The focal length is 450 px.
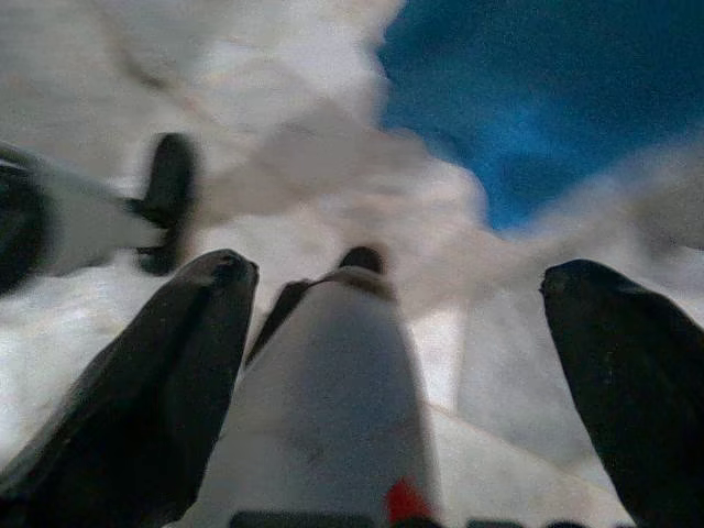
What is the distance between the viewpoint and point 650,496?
6.9 cm

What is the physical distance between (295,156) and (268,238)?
0.376 feet

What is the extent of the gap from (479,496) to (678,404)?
656mm

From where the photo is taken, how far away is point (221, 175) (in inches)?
23.57

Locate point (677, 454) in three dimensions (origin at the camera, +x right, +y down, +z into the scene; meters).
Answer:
(0.047, 0.028, 0.064)

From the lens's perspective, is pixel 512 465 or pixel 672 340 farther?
pixel 512 465

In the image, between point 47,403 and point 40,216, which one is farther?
point 47,403

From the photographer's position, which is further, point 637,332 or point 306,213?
point 306,213

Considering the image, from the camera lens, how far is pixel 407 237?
0.598 metres

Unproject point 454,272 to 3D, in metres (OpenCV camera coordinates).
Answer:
(0.139, 0.015, 0.600)

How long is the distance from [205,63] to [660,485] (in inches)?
25.20

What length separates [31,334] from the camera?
2.019ft

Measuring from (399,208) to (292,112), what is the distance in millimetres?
190

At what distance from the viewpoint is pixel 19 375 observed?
62.2 cm

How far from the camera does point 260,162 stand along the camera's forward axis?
595 millimetres

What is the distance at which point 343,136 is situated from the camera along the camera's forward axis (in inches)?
23.18

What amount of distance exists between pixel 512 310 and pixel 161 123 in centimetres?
53.3

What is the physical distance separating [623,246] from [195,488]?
650 mm

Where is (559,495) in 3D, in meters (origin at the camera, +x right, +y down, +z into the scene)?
(0.292, 0.329, 0.626)

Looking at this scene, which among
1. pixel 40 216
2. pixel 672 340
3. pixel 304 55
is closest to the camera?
pixel 672 340

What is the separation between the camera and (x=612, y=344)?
7.6 cm

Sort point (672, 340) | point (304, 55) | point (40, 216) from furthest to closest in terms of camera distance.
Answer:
point (304, 55) → point (40, 216) → point (672, 340)

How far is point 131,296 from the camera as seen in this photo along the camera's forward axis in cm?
61.4
